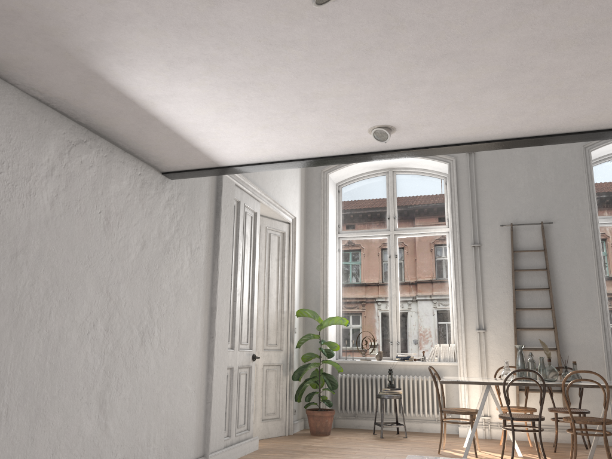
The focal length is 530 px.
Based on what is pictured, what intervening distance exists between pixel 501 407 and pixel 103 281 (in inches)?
191

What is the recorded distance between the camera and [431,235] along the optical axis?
26.4ft

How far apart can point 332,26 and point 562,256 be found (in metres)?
5.79

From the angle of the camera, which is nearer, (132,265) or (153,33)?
(153,33)

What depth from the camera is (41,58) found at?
2632 millimetres

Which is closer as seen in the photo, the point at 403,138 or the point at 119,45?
the point at 119,45

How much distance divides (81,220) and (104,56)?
119cm

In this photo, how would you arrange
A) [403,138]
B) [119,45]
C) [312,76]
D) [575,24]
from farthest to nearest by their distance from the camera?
[403,138] > [312,76] > [119,45] > [575,24]

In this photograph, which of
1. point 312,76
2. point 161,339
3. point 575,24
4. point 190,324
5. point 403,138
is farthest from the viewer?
point 190,324

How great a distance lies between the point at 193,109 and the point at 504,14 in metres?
1.78

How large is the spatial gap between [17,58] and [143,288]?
73.6 inches

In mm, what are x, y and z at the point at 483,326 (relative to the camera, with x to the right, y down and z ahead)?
(2353, 1229, 7039)

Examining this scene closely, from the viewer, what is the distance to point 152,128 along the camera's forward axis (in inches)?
135

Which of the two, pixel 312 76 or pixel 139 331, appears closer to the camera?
pixel 312 76

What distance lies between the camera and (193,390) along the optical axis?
4623 millimetres

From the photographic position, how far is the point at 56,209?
3175 millimetres

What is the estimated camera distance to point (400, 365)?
297 inches

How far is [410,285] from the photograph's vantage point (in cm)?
797

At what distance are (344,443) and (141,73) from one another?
5.05 meters

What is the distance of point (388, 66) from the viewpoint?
266 cm

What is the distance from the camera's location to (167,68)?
2709 millimetres

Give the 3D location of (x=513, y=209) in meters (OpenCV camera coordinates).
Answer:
(2.85, -0.34, 7.28)

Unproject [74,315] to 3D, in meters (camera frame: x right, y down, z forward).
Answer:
(-1.43, 0.50, 3.27)
